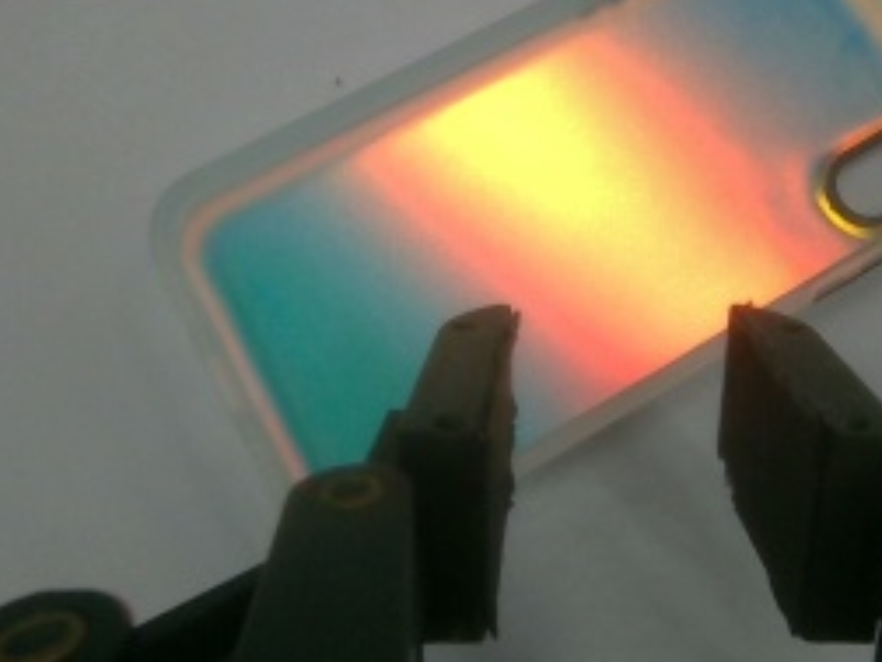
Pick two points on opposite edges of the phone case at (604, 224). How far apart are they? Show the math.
True span ≈ 7.8 cm
Endpoints: (502, 21), (680, 375)
Apparent span = sqrt((680 - 502)^2 + (375 - 21)^2) = 396 px
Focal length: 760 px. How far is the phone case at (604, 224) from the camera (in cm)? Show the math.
Depth = focal length * true span / apparent span = 760 * 7.8 / 396 = 15.0 cm
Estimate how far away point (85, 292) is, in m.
0.14
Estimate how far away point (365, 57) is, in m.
0.15
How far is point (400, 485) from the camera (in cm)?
6.9
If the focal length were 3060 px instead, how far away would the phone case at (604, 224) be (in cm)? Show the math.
Depth = focal length * true span / apparent span = 3060 * 7.8 / 396 = 60.3 cm
